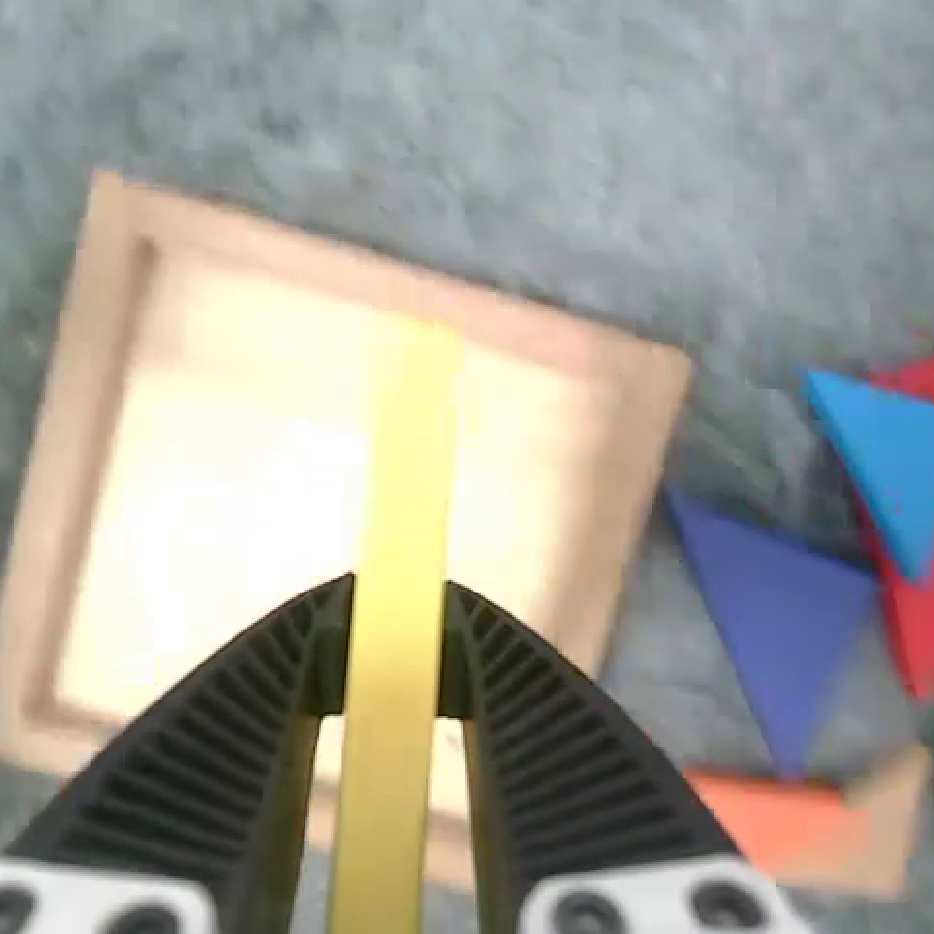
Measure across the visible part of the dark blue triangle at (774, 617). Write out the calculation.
Actual span: about 3.3 cm
Edges: (722, 640), (870, 576)
Span in the image = sqrt((870 - 722)^2 + (640 - 576)^2) = 161 px
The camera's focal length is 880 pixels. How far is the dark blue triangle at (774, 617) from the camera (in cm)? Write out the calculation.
Distance from the camera = focal length * actual span / span in the image = 880 * 3.3 / 161 = 18.0 cm
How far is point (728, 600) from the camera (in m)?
0.18
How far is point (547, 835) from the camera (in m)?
0.09
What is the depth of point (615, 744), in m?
0.10
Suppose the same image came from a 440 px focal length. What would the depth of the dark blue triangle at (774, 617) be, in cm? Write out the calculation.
Distance from the camera = focal length * actual span / span in the image = 440 * 3.3 / 161 = 9.0 cm
